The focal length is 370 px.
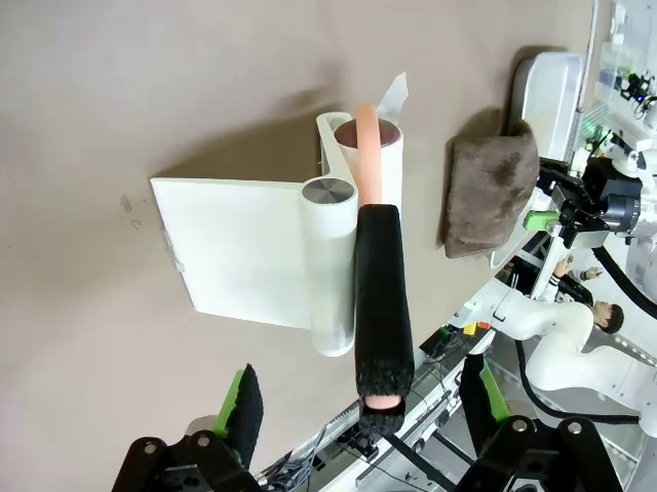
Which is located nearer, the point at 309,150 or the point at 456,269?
the point at 309,150

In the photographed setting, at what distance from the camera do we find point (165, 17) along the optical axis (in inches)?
5.63

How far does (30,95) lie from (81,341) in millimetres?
149

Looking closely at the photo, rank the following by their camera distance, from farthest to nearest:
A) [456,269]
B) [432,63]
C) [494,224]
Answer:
[456,269] → [494,224] → [432,63]

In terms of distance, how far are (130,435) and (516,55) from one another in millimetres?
583

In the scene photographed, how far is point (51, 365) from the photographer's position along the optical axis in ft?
0.598

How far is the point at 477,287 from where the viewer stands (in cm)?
68.1

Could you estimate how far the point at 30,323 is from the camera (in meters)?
0.163

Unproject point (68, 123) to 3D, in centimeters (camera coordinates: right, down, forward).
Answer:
(-12.2, -6.0, 13.7)

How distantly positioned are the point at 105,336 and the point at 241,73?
0.595ft

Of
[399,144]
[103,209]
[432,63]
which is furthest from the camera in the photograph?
[432,63]

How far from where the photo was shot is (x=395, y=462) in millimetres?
1140

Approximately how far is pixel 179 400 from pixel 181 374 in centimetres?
3.2

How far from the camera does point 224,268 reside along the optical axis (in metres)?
0.210

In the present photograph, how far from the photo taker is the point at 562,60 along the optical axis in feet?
1.612

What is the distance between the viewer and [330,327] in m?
0.200

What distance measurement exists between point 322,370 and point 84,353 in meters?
0.274

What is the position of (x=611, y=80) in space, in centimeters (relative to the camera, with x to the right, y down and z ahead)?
(141.6, -86.1, 133.2)

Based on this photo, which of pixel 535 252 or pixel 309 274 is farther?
pixel 535 252

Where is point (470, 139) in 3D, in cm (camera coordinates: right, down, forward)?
(15.8, -12.5, 38.2)

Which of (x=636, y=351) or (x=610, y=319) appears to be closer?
(x=610, y=319)

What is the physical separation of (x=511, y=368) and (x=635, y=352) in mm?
1638

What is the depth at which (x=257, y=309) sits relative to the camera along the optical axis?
0.227 metres
